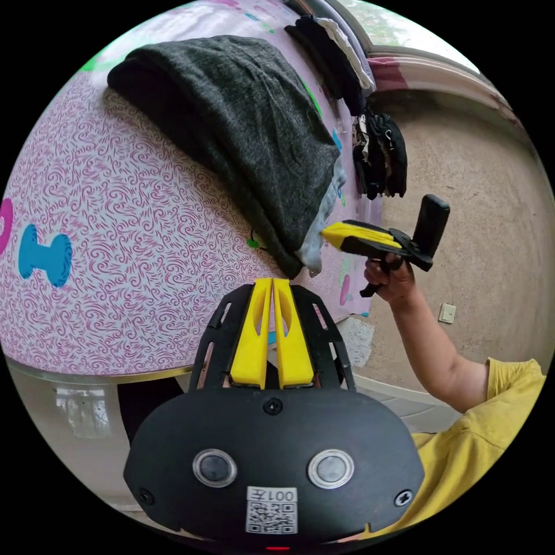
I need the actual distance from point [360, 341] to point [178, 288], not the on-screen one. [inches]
46.1
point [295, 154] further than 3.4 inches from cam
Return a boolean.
True
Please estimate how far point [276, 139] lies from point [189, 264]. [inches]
6.5
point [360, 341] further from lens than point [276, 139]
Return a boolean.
True
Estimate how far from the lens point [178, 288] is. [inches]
4.9
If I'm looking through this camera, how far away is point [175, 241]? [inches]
4.6
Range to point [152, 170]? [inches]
3.3
